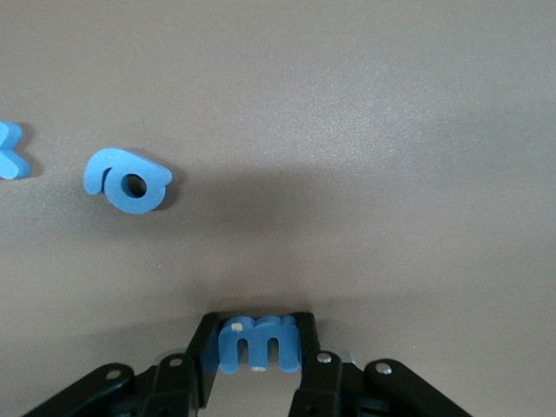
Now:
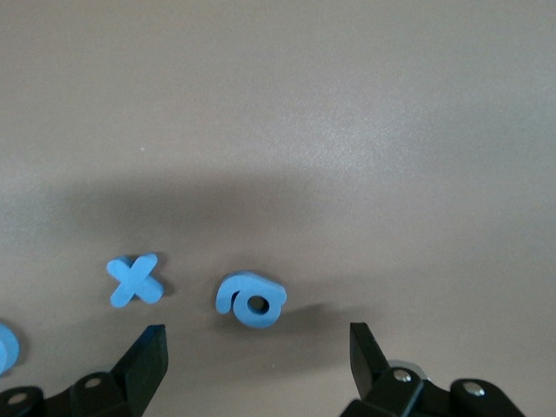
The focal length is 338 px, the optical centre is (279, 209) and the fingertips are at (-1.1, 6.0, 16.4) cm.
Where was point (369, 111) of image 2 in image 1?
out of view
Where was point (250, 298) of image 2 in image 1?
[124, 177]
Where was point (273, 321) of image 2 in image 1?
[152, 207]
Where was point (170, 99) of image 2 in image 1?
out of view
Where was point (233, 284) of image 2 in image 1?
[104, 159]
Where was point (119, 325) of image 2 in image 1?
out of view
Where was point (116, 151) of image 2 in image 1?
out of view
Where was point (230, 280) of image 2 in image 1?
[101, 154]
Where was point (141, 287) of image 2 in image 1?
out of view
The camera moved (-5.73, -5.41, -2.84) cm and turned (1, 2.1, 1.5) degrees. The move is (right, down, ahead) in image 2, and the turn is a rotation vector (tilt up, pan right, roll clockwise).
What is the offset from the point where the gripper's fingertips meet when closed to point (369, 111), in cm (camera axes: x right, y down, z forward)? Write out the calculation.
In image 1: out of view, so can't triangulate
Depth ≈ 17.0 cm
Right of the camera = (x − centre x) × depth ÷ focal length = (369 − 279) × 17.0 ÷ 338 = 4.5 cm
Down from the camera = (y − centre y) × depth ÷ focal length = (111 − 209) × 17.0 ÷ 338 = -4.9 cm
Offset = (right, down, depth) − fingertips = (4.5, -4.9, 17.0) − (-1.1, 6.0, 16.4) = (5.6, -10.9, 0.6) cm
Is that point where the fingertips would close? no
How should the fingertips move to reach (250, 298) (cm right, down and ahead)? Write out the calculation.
In image 1: (124, 177)
Lens distortion: small
Without the rotation = (124, 177) rotated by (-1, -2.1, -1.5) degrees = (108, 187)
Disparity in x = 108 − 250 = -142 px
Pixels from centre = 108 − 279 = -171 px
Depth = (focal length × move right − pixels from centre × move ahead) ÷ disparity = (338 × (-5.73) − (-171) × (-2.84)) ÷ (-142) = (-1936.74 − 485.64) ÷ (-142) = -2422.38 ÷ (-142) = 17.1 cm
Right of the camera = (x − centre x) × depth ÷ focal length = (250 − 279) × 17.1 ÷ 338 = -1.5 cm
Down from the camera = (y − centre y) × depth ÷ focal length = (298 − 209) × 17.1 ÷ 338 = 4.5 cm
Offset = (right, down, depth) − fingertips = (-1.5, 4.5, 17.1) − (-1.1, 6.0, 16.4) = (-0.4, -1.5, 0.7) cm
Is that point where the fingertips would close? maybe
